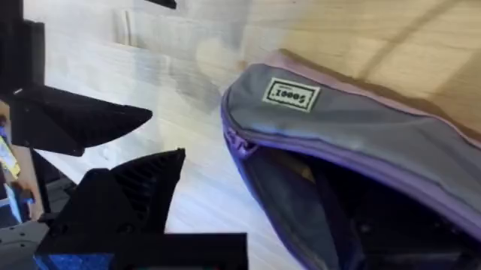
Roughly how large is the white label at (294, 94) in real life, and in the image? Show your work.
Actual size: about 3.7 cm
Endpoints: (267, 88), (315, 99)
Apparent size = sqrt((315 - 267)^2 + (99 - 88)^2) = 49 px
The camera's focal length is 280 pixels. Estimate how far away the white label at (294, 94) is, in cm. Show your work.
Distance = focal length * actual size / apparent size = 280 * 3.7 / 49 = 21.1 cm
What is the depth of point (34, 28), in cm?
21.7
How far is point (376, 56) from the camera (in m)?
0.209
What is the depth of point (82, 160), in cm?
61.4
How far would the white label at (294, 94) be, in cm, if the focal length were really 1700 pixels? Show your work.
Distance = focal length * actual size / apparent size = 1700 * 3.7 / 49 = 128.4 cm
